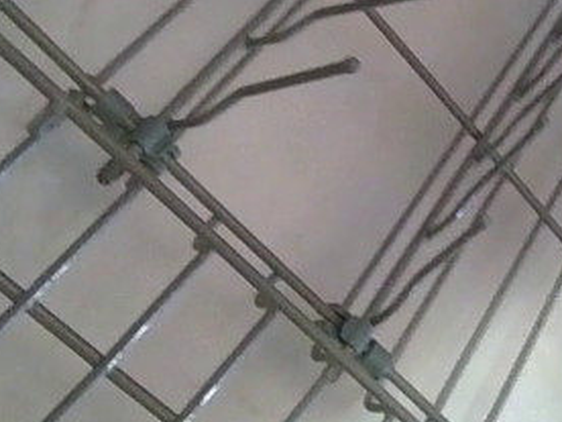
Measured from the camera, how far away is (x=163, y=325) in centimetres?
29.8

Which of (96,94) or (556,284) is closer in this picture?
(96,94)

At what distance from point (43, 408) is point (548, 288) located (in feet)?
0.782

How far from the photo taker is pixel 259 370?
312 mm

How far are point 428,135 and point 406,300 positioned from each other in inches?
3.08

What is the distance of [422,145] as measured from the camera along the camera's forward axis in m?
0.364

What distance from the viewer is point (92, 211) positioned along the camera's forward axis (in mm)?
292

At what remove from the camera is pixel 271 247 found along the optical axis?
1.037 ft

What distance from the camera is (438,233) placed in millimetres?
356

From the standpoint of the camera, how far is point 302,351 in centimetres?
32.1

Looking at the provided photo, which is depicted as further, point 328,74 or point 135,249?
point 328,74

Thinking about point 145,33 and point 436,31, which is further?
point 436,31

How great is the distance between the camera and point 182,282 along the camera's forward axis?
0.982 feet

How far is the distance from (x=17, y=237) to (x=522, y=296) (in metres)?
0.227

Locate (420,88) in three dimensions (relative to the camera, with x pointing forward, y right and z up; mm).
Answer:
(369, 65, 57)

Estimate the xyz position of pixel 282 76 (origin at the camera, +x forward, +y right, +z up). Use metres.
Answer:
(0.332, 0.001, 0.055)

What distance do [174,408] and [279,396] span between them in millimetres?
42

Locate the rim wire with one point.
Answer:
(353, 337)
